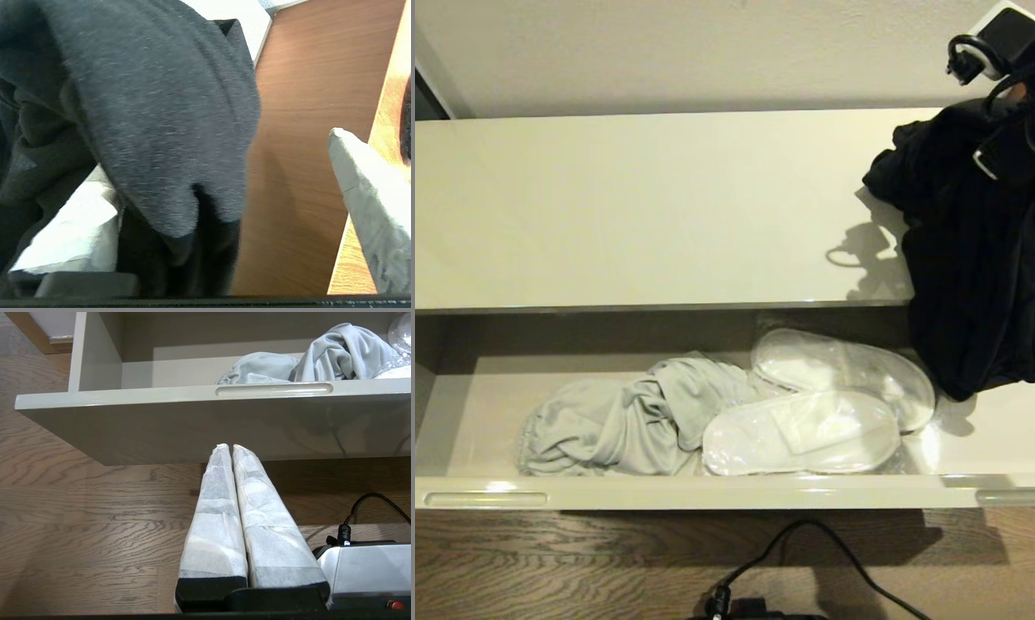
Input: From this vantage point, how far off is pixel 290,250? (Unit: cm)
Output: approx. 20.8 cm
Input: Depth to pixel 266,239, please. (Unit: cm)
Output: approx. 22.7 cm
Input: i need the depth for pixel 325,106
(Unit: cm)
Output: approx. 23.7 cm
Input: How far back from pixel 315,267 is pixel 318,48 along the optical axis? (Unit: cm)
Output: approx. 8.0 cm
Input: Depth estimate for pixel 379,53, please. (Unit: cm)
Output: approx. 22.0 cm
